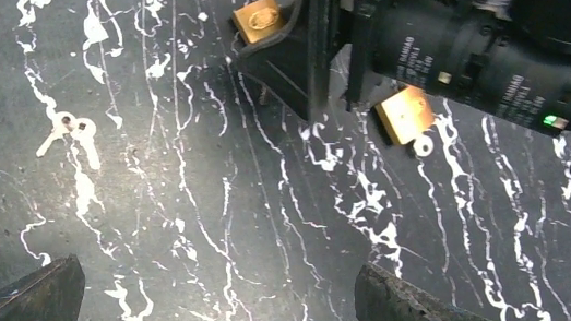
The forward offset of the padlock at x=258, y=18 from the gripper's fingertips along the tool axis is 23.8 cm.
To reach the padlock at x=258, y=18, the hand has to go right.
